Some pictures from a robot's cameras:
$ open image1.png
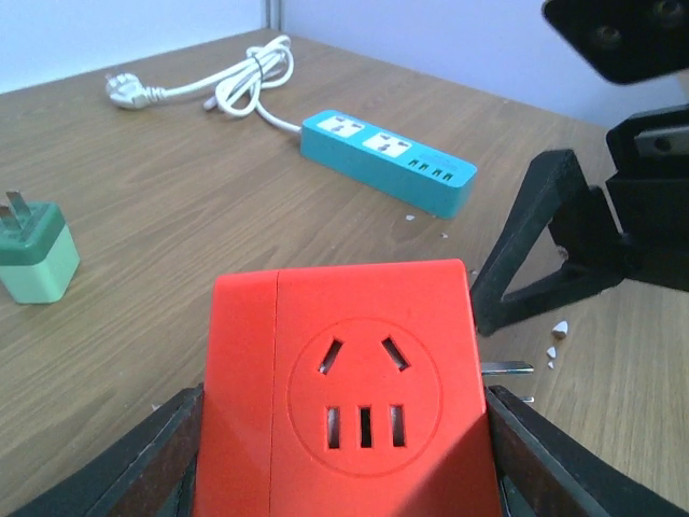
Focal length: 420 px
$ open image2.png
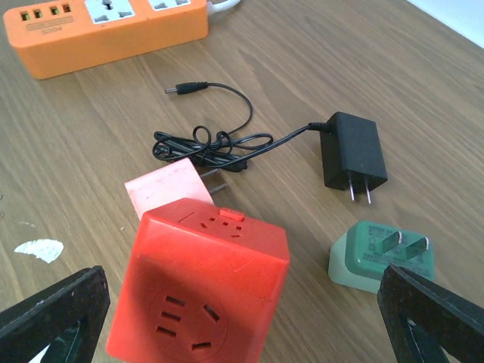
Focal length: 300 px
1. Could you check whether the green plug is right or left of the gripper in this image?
Right
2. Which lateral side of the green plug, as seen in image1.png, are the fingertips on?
Right
